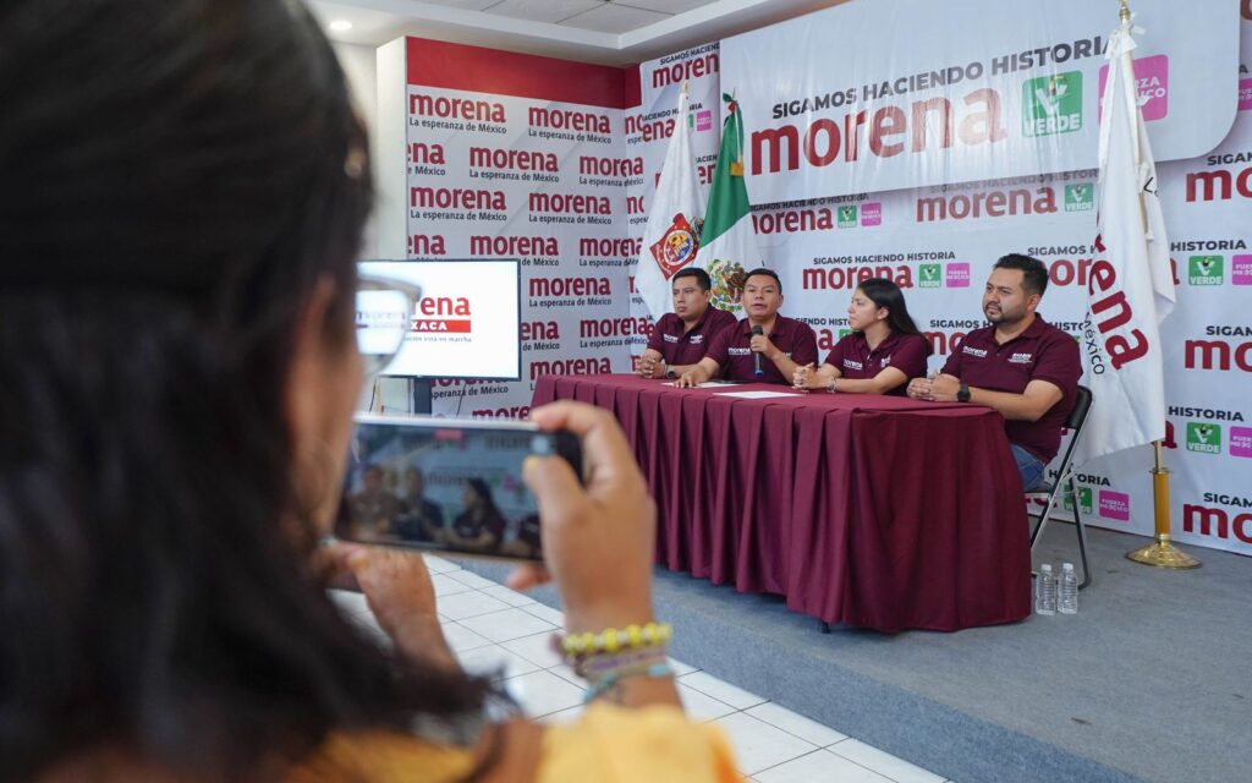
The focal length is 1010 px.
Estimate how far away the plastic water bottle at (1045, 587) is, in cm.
317.2
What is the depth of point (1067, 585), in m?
3.123
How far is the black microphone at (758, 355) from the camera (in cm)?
468.0
